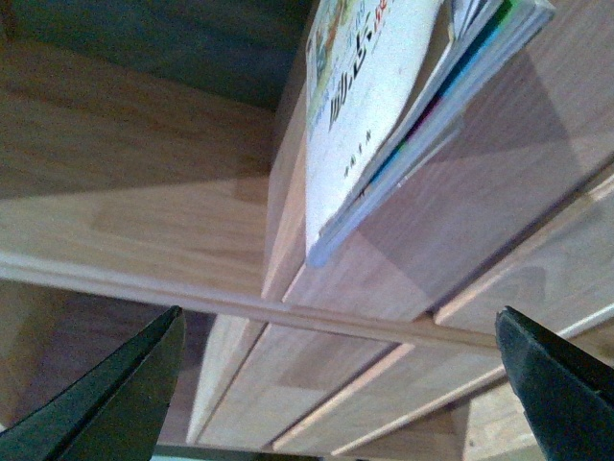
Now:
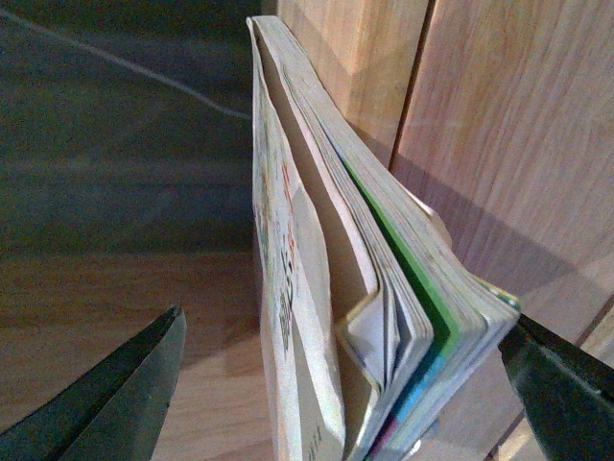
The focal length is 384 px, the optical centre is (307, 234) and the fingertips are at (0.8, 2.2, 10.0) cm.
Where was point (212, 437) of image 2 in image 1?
[216, 236]
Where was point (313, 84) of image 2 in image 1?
out of view
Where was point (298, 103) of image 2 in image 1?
out of view
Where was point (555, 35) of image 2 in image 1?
out of view
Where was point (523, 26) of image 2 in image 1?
out of view
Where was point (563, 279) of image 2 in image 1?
[557, 143]
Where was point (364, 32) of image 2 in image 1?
out of view
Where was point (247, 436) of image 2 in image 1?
[242, 244]
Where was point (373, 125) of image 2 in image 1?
out of view
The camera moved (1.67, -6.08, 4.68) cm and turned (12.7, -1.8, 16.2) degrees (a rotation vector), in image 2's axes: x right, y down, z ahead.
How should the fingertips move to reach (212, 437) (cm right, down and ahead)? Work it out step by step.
Same point in image 1: (216, 236)
Lens distortion: small
Without the rotation = (216, 236) rotated by (-12.7, 1.8, -16.2) degrees = (242, 346)
Parallax in y = 346 - 437 = -91 px
Pixels from centre = 346 - 234 = 112 px
Depth = (focal length * move down - pixels from centre * move ahead) / parallax = (384 * (-6.08) - 112 * 4.68) / (-91) = (-2334.72 - 524.16) / (-91) = -2858.88 / (-91) = 31.4 cm
Right of the camera ≈ -7.8 cm
Down from the camera ≈ 16.8 cm
From the fingertips = (right, down, depth) - fingertips = (-7.8, 16.8, 31.4) - (0.8, 2.2, 10.0) = (-8.6, 14.6, 21.4) cm
Would closing now pinch that exact spot? no
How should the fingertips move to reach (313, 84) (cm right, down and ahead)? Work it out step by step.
Same point in image 1: out of view, so can't triangulate
Depth by eye ≈ 12.6 cm
Right of the camera = (x - centre x) * depth / focal length = (313 - 307) * 12.6 / 384 = 0.2 cm
Down from the camera = (y - centre y) * depth / focal length = (84 - 234) * 12.6 / 384 = -4.9 cm
From the fingertips = (right, down, depth) - fingertips = (0.2, -4.9, 12.6) - (0.8, 2.2, 10.0) = (-0.6, -7.1, 2.6) cm
Would closing now pinch that exact spot? no
